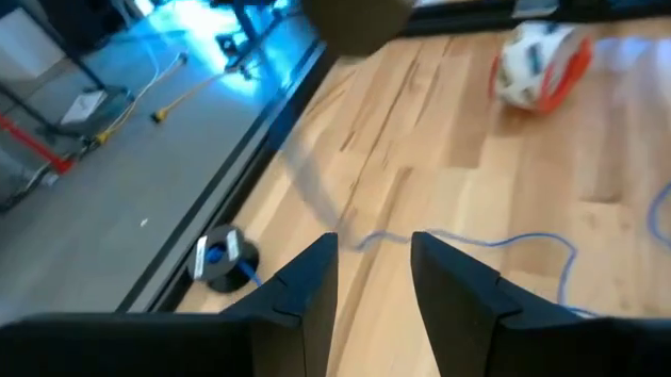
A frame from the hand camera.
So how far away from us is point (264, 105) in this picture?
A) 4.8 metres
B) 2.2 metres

B

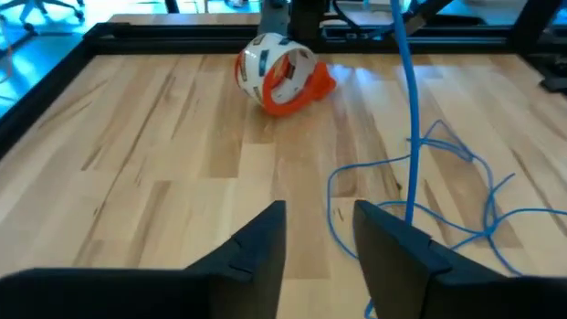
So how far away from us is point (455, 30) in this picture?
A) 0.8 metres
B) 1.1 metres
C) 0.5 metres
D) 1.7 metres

C

